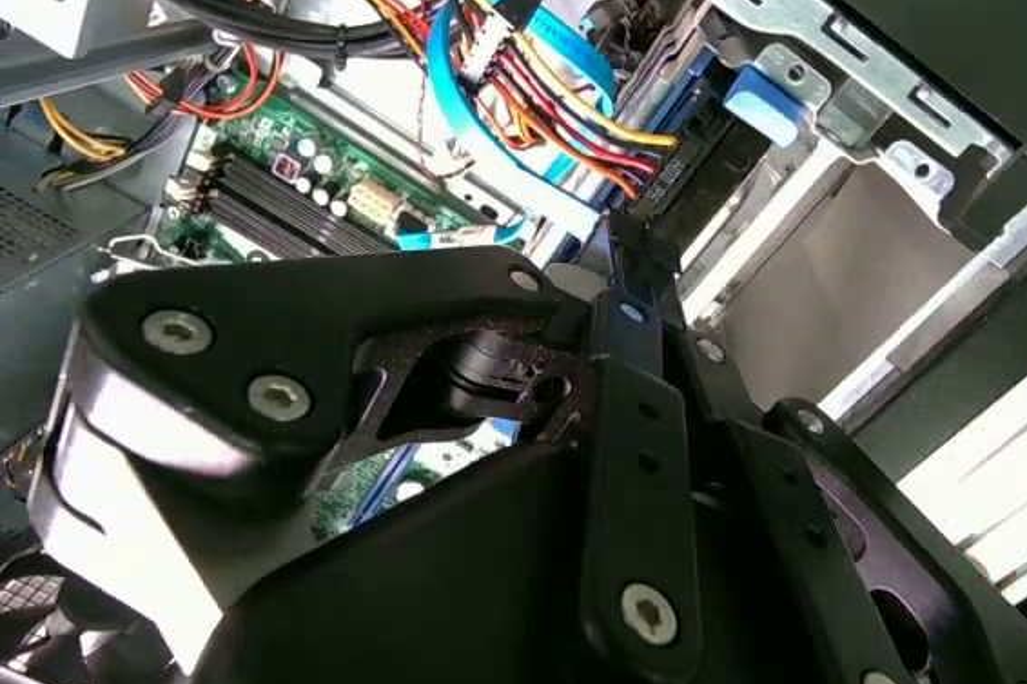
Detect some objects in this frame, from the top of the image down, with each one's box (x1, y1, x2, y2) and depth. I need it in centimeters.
- blue plastic latch: [724, 67, 806, 147], 14.9 cm
- green circuit board: [214, 93, 472, 230], 31.8 cm
- black memory slot: [212, 154, 394, 256], 32.4 cm
- green circuit board: [156, 216, 249, 263], 34.6 cm
- green circuit board: [312, 450, 396, 541], 42.4 cm

